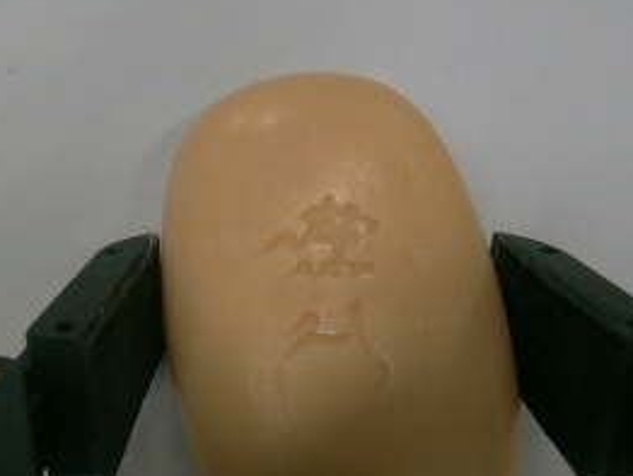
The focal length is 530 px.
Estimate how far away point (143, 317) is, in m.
0.081
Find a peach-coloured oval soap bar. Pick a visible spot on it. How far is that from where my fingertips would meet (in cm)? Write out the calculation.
Where the fingertips would meet: pixel (315, 269), depth ≈ 11.2 cm
Peach-coloured oval soap bar: pixel (341, 358), depth ≈ 7.2 cm
Forward = object depth − fingertip depth = 7.2 − 11.2 = -4.0 cm
Right of the fingertips ≈ 0.0 cm
Down from the fingertips ≈ 1.0 cm
Straight-line distance = √(forward² + right² + down²) = √((-4.0)² + 0.0² + 1.0²) = 4.1 cm
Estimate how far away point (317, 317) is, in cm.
7.4
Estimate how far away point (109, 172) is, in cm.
11.7
